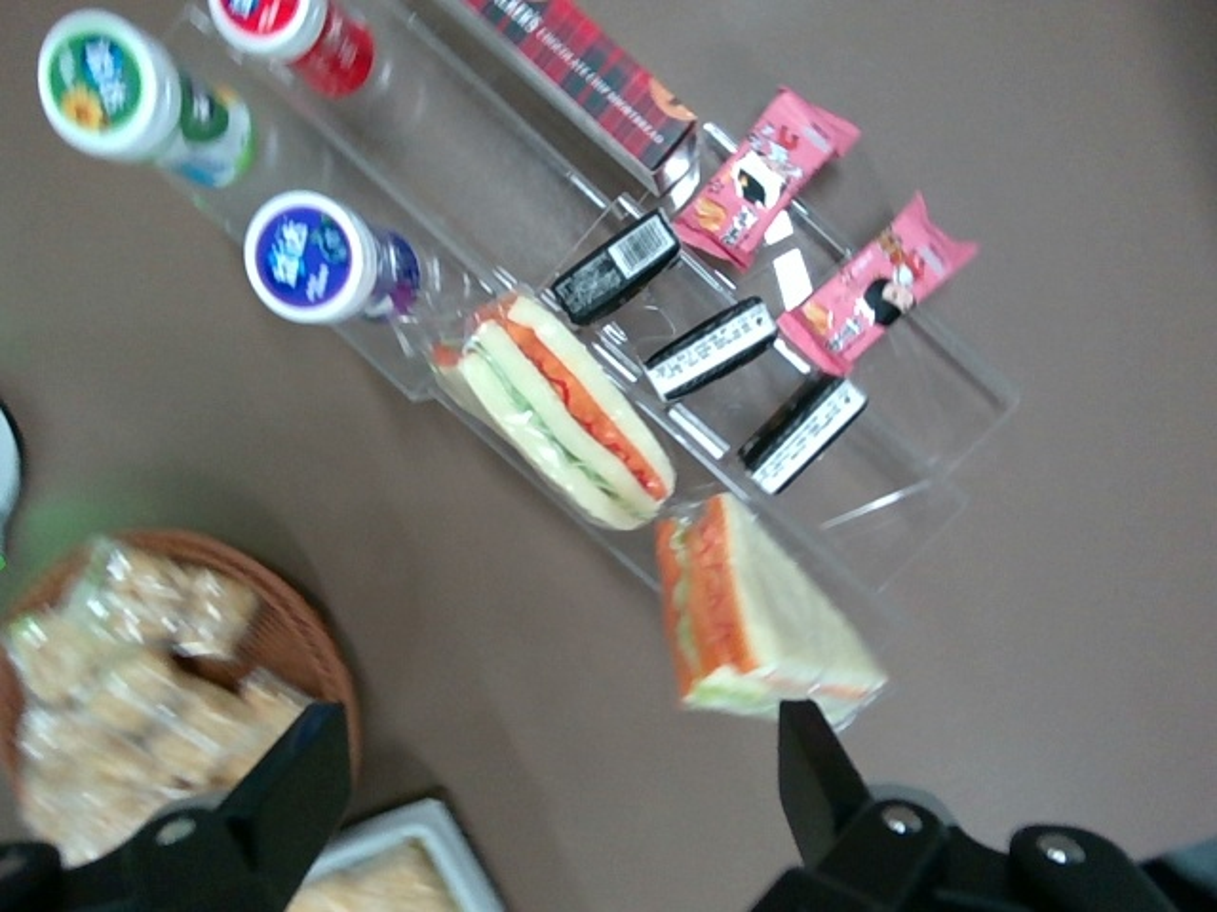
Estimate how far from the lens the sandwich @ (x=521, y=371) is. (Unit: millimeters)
About 309 mm.
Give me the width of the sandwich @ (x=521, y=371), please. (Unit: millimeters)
About 52 mm.
